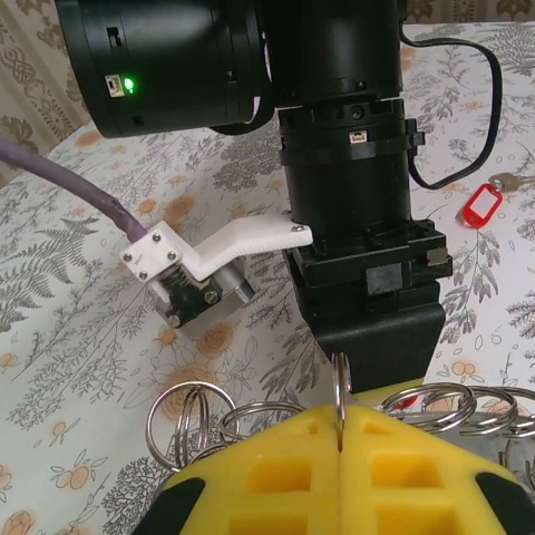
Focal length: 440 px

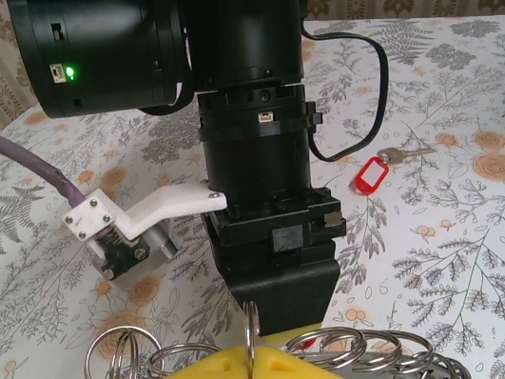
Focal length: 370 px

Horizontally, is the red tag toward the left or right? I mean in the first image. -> right
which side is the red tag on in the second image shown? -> right
